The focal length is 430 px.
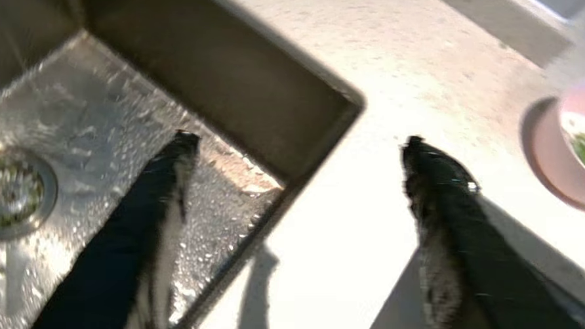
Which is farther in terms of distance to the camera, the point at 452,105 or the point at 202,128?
the point at 202,128

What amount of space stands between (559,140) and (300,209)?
239 mm

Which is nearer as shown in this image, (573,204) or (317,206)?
(317,206)

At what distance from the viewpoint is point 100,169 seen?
0.52 m

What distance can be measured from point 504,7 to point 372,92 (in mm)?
167

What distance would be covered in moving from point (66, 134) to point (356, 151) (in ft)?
1.23

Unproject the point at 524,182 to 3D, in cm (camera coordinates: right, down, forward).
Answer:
(21.3, 1.7, 41.2)

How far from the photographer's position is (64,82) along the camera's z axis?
552 millimetres

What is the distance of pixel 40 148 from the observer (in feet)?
1.68

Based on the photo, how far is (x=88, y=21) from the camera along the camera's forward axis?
555 mm

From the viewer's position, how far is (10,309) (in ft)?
1.43

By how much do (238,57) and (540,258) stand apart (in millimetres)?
346

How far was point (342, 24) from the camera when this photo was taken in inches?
17.28

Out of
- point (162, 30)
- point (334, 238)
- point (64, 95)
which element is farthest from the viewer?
point (64, 95)

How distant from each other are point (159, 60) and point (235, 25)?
0.499ft

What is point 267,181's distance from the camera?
572mm

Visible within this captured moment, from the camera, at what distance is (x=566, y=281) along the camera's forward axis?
406mm

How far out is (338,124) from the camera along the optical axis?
41.4 cm

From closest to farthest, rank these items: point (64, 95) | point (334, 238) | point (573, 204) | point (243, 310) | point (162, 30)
point (243, 310) < point (334, 238) < point (573, 204) < point (162, 30) < point (64, 95)

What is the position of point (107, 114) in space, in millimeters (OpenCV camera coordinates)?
(-244, -66, 550)

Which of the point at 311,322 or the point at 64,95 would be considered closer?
the point at 311,322

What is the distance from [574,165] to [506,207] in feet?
0.21

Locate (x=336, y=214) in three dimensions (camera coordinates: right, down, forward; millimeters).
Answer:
(35, 40, 346)
